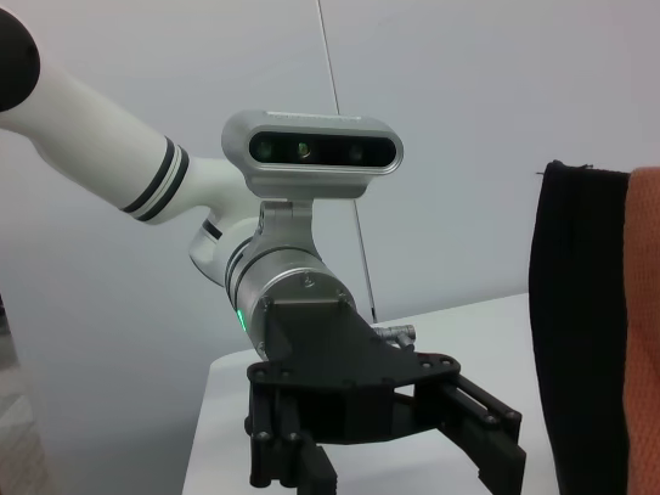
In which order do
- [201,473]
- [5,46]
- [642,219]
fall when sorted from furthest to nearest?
[201,473]
[5,46]
[642,219]

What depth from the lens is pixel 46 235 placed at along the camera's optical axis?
2.552 ft

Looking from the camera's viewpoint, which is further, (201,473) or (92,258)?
(92,258)

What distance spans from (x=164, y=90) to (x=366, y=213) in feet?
0.824

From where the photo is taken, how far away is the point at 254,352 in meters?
0.799

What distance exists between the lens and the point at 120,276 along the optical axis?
2.608 ft

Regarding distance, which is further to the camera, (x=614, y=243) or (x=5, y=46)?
(x=5, y=46)

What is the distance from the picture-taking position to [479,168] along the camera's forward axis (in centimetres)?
82.1

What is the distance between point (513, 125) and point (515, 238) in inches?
5.02

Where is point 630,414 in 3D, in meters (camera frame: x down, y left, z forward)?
(0.053, -0.096, 0.237)

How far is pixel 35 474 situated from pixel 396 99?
5.895 feet

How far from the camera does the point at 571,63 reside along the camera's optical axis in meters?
0.812

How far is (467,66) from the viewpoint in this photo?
798 millimetres

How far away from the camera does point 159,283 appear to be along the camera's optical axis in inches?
31.53

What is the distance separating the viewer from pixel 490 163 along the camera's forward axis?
822 millimetres

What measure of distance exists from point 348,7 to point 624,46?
30.9cm

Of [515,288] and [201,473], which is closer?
[201,473]

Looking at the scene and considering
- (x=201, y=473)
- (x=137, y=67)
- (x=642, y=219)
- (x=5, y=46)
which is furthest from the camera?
(x=137, y=67)

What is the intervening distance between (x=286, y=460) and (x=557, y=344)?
10.7 cm

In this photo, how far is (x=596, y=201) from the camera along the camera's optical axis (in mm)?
244

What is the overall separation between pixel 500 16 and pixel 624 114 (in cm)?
18.1

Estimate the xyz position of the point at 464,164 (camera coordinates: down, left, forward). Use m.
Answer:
(-0.092, -0.150, 0.818)

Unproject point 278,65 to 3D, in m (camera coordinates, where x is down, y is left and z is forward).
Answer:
(-0.192, 0.054, 0.773)
